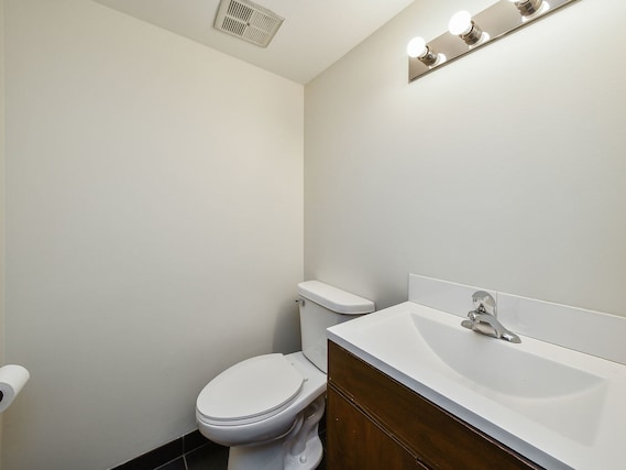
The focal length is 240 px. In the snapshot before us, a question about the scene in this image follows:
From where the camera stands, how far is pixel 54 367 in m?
1.00

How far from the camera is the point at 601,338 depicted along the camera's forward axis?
0.64 meters

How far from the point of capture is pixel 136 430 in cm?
118

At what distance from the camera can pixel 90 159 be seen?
105cm

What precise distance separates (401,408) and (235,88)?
5.41ft

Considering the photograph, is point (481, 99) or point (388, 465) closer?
point (388, 465)

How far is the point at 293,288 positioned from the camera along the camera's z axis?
170 cm

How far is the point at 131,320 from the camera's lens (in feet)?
3.80

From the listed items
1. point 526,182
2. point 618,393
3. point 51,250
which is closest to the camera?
point 618,393

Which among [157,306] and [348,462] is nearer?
[348,462]

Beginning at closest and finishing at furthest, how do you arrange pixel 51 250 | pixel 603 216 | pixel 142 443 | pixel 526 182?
pixel 603 216, pixel 526 182, pixel 51 250, pixel 142 443

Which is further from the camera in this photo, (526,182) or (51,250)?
(51,250)

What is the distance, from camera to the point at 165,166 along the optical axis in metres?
1.21

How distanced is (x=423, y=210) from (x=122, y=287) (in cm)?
140

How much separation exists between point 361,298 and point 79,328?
4.21 ft

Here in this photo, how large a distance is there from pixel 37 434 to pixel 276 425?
98 centimetres

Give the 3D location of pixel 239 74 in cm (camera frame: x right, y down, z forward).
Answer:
(-43, -94, 142)

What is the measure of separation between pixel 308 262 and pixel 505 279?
3.63 ft

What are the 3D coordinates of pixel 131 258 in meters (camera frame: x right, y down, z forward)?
(-0.87, 0.11, 1.15)

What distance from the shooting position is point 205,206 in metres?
1.34

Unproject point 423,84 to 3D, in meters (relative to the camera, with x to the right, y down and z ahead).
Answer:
(0.46, -0.63, 1.03)

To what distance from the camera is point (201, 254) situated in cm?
134

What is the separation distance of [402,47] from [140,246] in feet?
5.00
